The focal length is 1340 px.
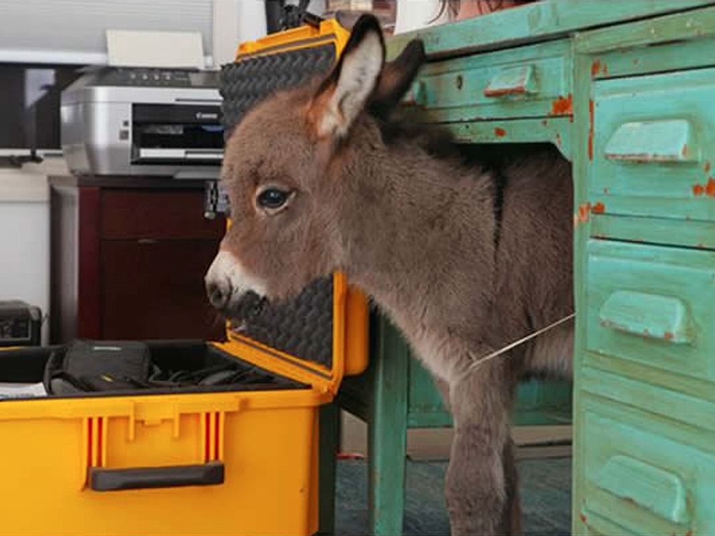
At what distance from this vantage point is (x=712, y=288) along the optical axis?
1.33m

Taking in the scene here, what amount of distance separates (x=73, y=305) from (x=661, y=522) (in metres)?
2.41

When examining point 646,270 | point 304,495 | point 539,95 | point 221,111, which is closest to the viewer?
point 646,270

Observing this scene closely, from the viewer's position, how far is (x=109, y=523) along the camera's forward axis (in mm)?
2076

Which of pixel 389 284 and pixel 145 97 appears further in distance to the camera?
pixel 145 97

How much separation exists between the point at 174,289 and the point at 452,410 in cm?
183

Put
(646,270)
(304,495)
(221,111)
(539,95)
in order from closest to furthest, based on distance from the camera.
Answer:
(646,270) → (539,95) → (304,495) → (221,111)

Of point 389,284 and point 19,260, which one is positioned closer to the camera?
point 389,284

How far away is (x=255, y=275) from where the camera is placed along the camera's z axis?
1.87 meters

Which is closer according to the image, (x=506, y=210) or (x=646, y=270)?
(x=646, y=270)

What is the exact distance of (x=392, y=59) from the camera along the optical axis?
2.16 meters

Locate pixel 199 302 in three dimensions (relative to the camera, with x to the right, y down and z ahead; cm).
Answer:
(-43, 9, 361)

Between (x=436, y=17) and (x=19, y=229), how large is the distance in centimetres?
205

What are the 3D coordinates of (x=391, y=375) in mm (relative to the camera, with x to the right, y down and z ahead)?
(59, 186, 2307)

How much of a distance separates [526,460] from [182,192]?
1163 millimetres

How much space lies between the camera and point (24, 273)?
4.00 metres

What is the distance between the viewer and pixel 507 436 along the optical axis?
186 centimetres

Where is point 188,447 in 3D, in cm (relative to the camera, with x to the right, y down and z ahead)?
(-27, 28, 212)

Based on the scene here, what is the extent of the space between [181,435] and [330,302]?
329 mm

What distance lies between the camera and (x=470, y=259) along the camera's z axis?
1.83 m

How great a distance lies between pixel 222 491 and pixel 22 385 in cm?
52

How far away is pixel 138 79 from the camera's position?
359 cm

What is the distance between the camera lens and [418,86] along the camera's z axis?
2.09m
